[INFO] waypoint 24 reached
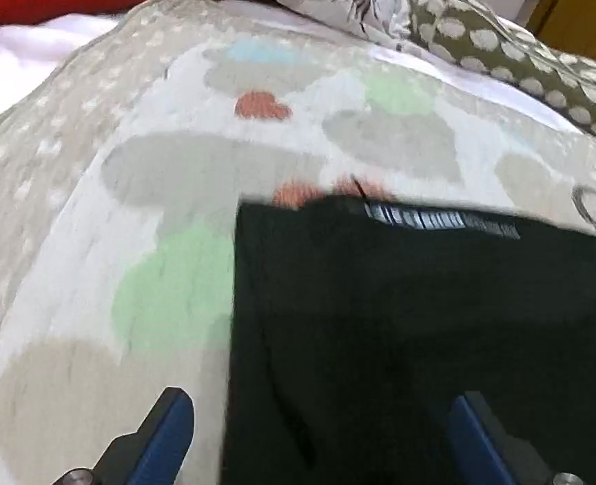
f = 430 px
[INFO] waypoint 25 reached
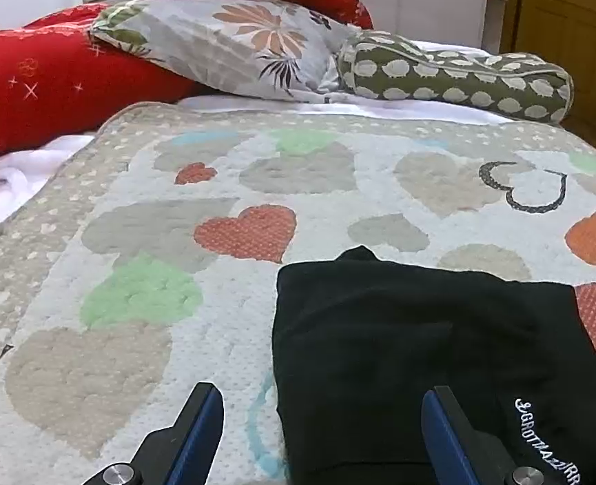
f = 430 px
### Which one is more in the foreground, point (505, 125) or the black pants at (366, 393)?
The black pants at (366, 393)

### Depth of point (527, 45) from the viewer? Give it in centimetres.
232.9 centimetres

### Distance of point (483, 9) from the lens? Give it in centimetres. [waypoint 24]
51.9 centimetres

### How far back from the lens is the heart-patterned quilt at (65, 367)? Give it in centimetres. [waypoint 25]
24.8 centimetres

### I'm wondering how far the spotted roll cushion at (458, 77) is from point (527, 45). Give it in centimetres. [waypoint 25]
235.5 centimetres

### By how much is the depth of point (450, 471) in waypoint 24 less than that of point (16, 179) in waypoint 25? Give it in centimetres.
35.8 centimetres

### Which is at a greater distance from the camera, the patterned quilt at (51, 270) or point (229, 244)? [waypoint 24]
Point (229, 244)

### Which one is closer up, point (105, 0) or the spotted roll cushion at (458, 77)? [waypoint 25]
The spotted roll cushion at (458, 77)

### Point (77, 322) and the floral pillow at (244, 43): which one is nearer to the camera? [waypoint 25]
Point (77, 322)

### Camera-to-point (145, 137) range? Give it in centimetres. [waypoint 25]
54.6 centimetres

